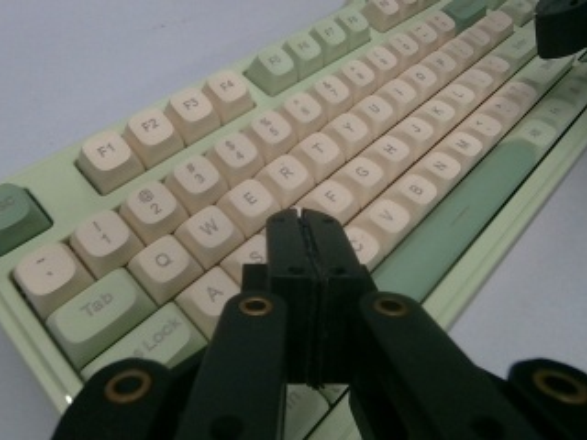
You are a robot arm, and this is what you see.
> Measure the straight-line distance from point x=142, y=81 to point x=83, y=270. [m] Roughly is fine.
0.14 m
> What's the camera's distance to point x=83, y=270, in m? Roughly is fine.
0.12 m
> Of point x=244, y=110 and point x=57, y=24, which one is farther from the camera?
point x=57, y=24
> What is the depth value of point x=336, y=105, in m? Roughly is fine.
0.18 m
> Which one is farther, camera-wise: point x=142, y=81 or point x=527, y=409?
point x=142, y=81
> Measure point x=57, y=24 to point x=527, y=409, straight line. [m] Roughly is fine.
0.29 m
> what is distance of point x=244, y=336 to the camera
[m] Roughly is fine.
0.06 m
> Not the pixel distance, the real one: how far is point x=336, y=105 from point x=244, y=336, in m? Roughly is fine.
0.14 m
